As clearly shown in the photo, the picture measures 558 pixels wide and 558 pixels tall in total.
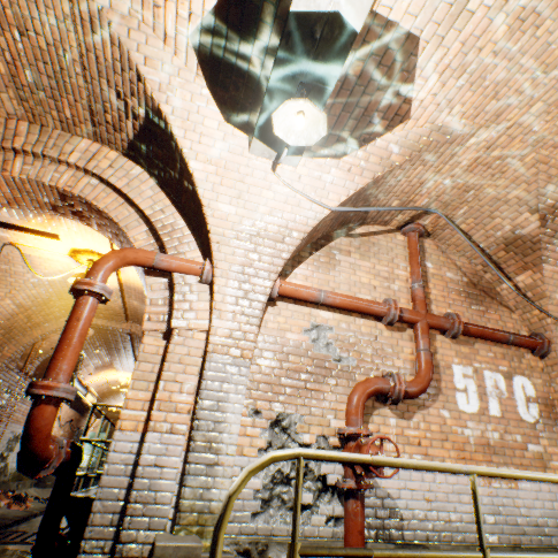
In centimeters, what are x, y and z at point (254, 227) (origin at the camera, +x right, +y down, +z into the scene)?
(-27, -61, 431)

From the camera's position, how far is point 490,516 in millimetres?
4159

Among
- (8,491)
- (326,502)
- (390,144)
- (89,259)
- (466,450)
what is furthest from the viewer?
(8,491)

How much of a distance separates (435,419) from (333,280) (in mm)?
2171

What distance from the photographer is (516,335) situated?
524 centimetres

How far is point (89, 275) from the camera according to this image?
13.0ft

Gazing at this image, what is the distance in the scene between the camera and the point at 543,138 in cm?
396

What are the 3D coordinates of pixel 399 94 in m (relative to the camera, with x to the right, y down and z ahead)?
(1.22, -1.85, 3.56)

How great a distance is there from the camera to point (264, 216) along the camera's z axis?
14.2 feet

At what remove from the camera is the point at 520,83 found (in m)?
3.45

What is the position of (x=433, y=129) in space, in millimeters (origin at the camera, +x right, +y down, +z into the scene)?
(1737, -1682, 3972)

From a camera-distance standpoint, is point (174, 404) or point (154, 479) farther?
point (174, 404)

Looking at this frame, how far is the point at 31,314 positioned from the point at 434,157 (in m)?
9.28

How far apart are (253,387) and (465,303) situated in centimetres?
352

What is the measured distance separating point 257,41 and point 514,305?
5.27 m

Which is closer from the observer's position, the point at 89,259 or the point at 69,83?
the point at 69,83

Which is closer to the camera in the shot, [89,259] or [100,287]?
[100,287]

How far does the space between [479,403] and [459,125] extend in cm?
354

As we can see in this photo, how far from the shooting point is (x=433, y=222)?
18.0ft

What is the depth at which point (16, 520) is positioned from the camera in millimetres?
9436

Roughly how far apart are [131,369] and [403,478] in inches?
525

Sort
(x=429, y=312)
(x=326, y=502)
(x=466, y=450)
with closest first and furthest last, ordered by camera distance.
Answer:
1. (x=326, y=502)
2. (x=466, y=450)
3. (x=429, y=312)

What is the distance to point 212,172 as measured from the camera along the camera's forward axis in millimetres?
4125
